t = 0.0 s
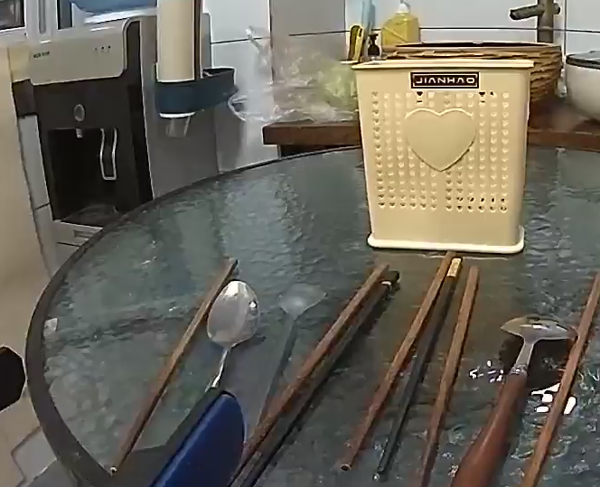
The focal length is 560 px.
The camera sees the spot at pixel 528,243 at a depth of 17.9 in.
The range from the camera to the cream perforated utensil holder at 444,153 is 16.7 in.
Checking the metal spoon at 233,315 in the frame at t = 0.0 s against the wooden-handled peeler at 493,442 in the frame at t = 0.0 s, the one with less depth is the wooden-handled peeler.
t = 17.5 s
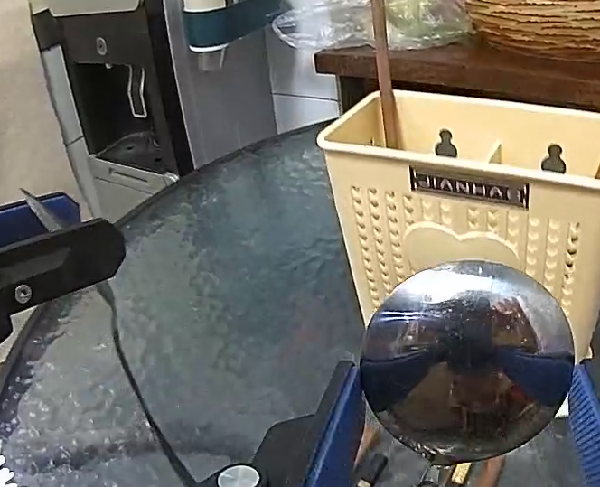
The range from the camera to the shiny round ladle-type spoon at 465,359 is 4.4 in.
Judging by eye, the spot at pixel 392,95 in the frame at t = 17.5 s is 11.6 in from the camera.
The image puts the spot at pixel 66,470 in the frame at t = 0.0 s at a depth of 10.4 in.
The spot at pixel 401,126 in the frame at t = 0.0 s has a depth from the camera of 16.9 in.
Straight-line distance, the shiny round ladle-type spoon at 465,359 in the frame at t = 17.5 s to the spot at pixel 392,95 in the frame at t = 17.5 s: 8.4 in.
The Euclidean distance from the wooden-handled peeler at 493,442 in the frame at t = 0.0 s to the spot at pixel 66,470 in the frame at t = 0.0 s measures 8.6 in.
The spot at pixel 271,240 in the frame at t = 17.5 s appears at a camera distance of 19.0 in.
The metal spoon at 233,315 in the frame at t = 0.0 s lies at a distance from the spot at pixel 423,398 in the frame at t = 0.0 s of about 5.6 in.
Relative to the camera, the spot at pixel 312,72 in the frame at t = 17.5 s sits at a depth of 41.1 in.
